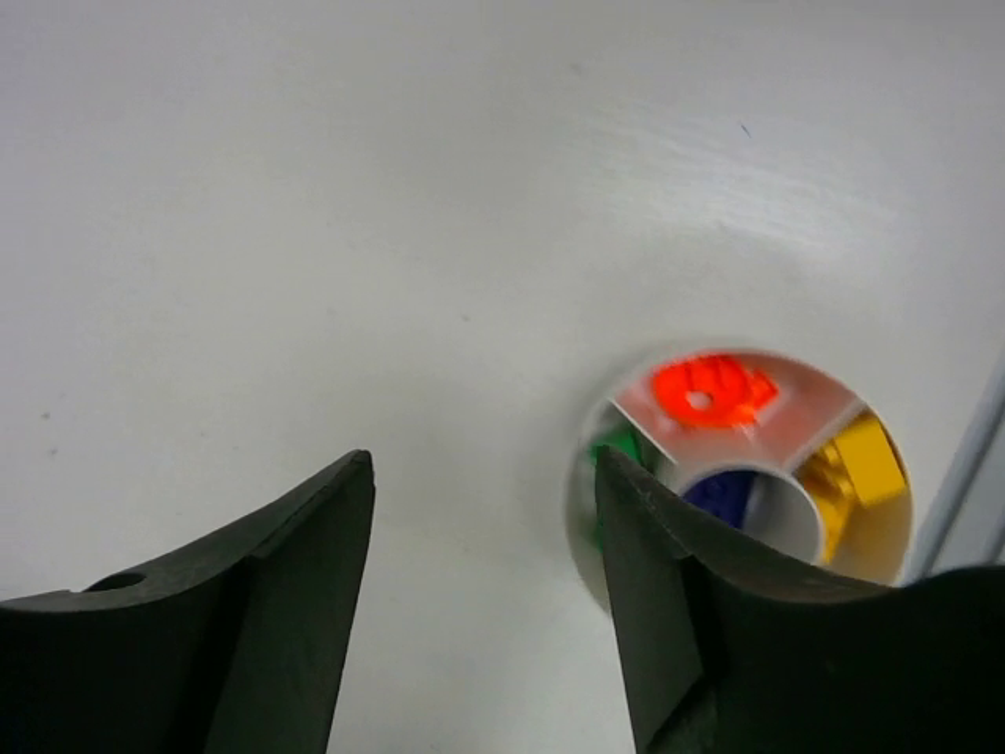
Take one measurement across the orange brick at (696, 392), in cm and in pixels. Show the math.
Actual size ≈ 6.5 cm
Endpoints: (652, 392), (776, 392)
Size in the image = 776 − 652 = 124 px
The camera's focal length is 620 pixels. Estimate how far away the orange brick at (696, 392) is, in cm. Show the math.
Distance = focal length × actual size / size in the image = 620 × 6.5 / 124 = 32.5 cm
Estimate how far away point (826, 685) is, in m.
0.049
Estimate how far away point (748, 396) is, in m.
0.311
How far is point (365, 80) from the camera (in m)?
0.366
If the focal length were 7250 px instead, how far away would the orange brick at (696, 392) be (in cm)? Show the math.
Distance = focal length × actual size / size in the image = 7250 × 6.5 / 124 = 380.0 cm
